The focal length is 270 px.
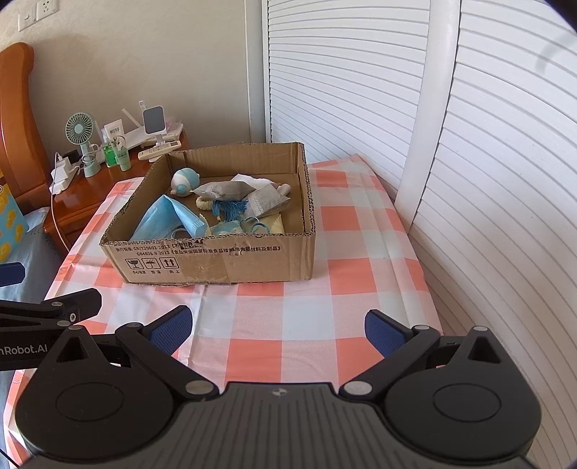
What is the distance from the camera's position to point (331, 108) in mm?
577

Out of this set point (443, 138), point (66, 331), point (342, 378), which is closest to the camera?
point (66, 331)

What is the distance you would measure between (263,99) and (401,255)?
0.861 metres

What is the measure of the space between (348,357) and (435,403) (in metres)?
0.210

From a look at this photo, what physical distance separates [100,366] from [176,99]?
100.2 centimetres

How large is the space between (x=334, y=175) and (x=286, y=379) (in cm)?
36.7

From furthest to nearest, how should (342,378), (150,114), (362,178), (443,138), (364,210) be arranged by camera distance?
(150,114), (362,178), (364,210), (443,138), (342,378)

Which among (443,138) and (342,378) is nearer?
(342,378)

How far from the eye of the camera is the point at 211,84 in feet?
2.728

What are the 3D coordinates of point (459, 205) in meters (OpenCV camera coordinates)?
(0.244, -0.058, 0.309)

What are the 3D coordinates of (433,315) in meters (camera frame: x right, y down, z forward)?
(0.177, 0.079, 0.273)

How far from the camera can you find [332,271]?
324 millimetres

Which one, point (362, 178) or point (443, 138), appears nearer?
point (443, 138)

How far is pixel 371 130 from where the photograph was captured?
0.483 m

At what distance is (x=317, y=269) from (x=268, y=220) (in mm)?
91

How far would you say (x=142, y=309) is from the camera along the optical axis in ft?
0.951

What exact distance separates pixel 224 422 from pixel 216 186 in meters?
0.361

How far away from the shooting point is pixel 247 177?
450mm

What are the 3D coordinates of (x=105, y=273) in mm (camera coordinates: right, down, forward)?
(-255, 37, 328)

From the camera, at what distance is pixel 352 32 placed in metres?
0.399

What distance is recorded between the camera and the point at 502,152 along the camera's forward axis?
0.718 feet

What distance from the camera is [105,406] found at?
0.045 metres

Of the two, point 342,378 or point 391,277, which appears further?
point 391,277
